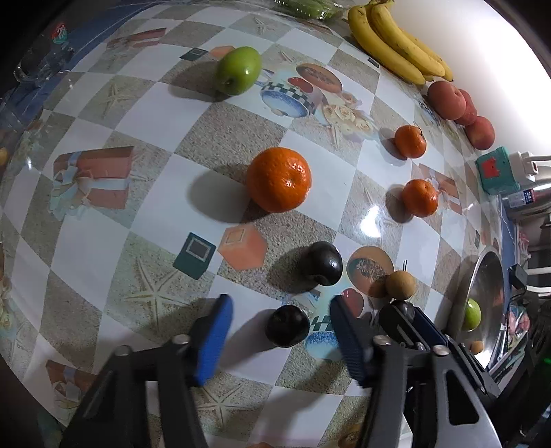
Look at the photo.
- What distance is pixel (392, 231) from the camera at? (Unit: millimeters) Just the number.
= 170
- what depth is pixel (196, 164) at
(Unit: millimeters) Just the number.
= 131
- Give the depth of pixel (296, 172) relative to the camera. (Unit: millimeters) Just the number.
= 114
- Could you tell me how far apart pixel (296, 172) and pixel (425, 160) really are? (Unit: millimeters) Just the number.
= 199
